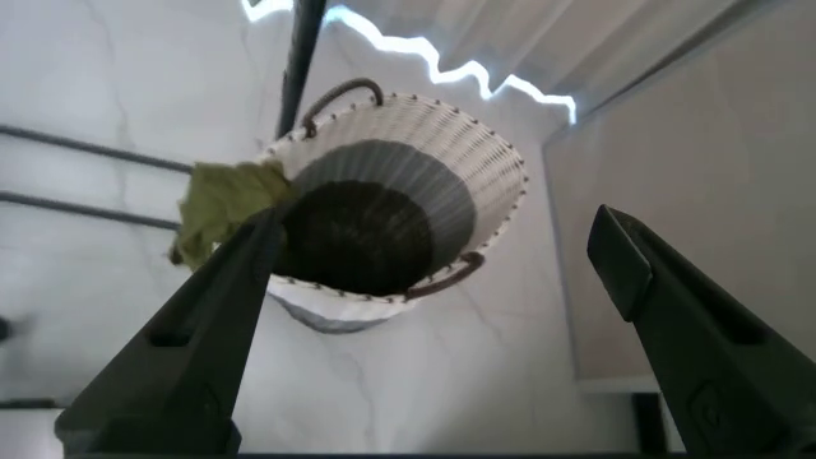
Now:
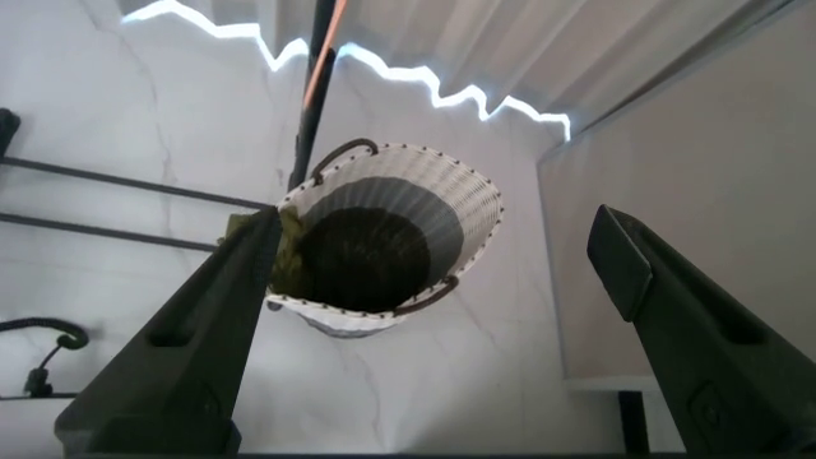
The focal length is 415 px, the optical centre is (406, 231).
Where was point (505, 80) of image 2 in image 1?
[509, 57]
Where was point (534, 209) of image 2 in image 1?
[539, 196]
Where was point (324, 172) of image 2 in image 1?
[318, 121]
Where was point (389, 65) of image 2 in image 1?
[383, 34]
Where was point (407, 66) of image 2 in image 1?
[403, 36]
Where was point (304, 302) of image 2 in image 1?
[291, 281]
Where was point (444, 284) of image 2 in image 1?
[465, 263]
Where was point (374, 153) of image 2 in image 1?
[378, 104]
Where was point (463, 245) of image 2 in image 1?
[476, 223]
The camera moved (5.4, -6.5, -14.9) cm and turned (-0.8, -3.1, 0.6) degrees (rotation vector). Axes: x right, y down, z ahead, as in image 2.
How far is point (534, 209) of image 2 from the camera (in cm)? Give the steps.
Same point in image 1: (539, 196)
Lens distortion: small
With the camera's turn undone = (539, 196) rotated by (0.8, 3.1, -0.6) degrees = (564, 188)
Disparity in x = 564 - 534 = 30 px
Pixels from centre = 564 - 406 = 158 px
Depth = (focal length * move right - pixels from centre * move ahead) / disparity = (415 * 5.4 - 158 * (-14.9)) / 30 = (2241 - (-2354.2)) / 30 = 4595.2 / 30 = 153.2 cm
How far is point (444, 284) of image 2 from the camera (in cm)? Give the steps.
Same point in image 1: (465, 263)
Lens distortion: small
With the camera's turn undone = (465, 263) rotated by (0.8, 3.1, -0.6) degrees = (488, 257)
Disparity in x = 488 - 444 = 44 px
Pixels from centre = 488 - 406 = 82 px
Depth = (focal length * move right - pixels from centre * move ahead) / disparity = (415 * 5.4 - 82 * (-14.9)) / 44 = (2241 - (-1221.8)) / 44 = 3462.8 / 44 = 78.7 cm
